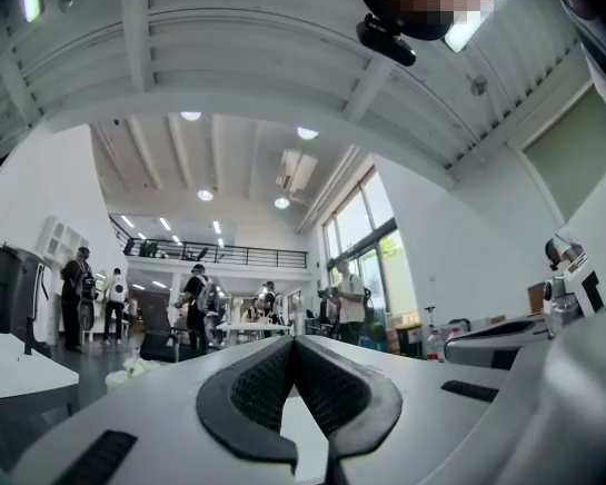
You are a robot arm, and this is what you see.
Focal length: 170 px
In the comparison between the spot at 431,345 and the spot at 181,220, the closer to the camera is the spot at 431,345.
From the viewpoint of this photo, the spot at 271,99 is 1.10 m away.
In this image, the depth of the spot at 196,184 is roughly 5.71 m.
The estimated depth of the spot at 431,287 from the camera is 2.24 m.
